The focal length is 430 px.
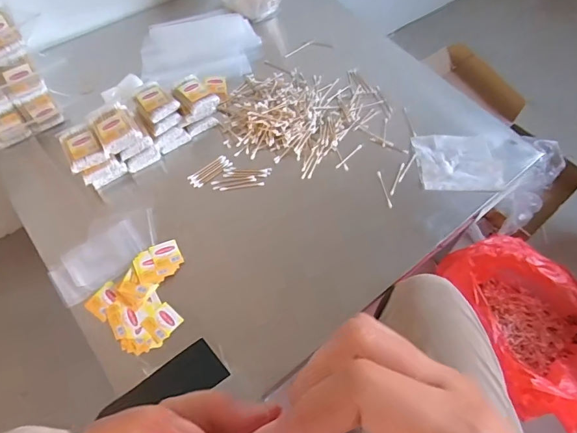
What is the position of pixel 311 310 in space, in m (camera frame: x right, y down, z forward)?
(0.043, 0.172, 0.816)

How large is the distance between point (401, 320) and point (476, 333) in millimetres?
94

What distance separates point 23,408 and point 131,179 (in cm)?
71.8

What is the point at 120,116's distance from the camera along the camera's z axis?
66.9 cm

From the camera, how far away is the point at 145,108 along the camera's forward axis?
0.70 m

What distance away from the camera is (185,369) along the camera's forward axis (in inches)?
22.68

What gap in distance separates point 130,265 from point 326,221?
1.143 ft

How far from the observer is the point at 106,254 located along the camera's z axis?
2.096ft

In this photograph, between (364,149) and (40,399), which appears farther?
(40,399)

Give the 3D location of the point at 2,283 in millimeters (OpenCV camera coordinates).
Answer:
(-703, 161, 1091)

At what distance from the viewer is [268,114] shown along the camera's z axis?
0.75 m

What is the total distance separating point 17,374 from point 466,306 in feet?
3.45

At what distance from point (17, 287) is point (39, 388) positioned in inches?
9.82

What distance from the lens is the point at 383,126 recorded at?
793mm

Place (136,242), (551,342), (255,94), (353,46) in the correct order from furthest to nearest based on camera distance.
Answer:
(353,46) > (551,342) > (255,94) > (136,242)

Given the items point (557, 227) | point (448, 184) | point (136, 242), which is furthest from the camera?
point (557, 227)

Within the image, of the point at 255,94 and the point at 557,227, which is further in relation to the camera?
the point at 557,227

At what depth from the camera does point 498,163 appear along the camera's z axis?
0.74 m

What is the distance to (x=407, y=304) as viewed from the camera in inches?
23.47

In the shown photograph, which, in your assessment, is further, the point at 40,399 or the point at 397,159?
the point at 40,399

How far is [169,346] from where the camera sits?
1.931 feet

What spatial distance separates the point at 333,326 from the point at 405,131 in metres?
0.38

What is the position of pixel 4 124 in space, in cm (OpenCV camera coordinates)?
(-45.9, -15.0, 70.5)
